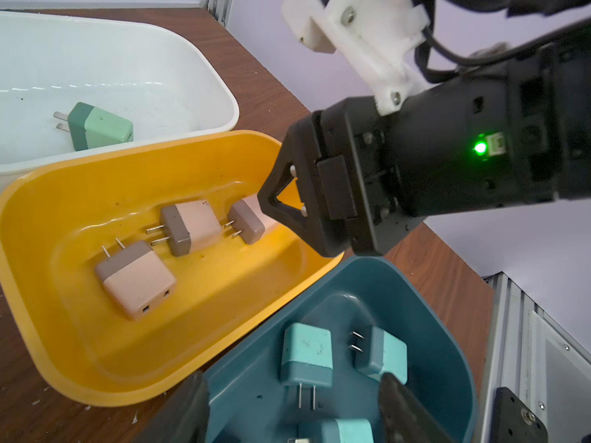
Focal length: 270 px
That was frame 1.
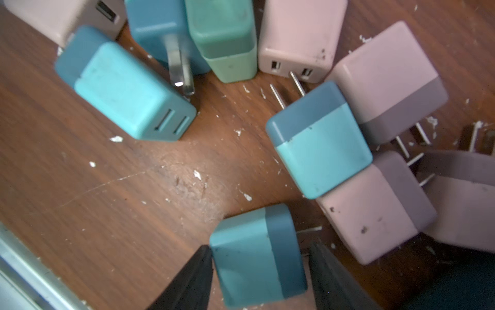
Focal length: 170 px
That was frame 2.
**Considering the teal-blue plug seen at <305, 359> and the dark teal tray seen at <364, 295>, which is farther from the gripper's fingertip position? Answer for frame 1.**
dark teal tray

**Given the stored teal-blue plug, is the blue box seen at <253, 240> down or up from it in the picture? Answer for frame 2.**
down

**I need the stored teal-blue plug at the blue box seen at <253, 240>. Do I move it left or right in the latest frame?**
right

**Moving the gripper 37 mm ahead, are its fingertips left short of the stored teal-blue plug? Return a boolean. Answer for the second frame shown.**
false

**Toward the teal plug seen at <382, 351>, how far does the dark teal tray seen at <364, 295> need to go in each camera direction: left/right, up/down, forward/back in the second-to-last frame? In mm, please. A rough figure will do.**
right by 6; down by 40; back by 41

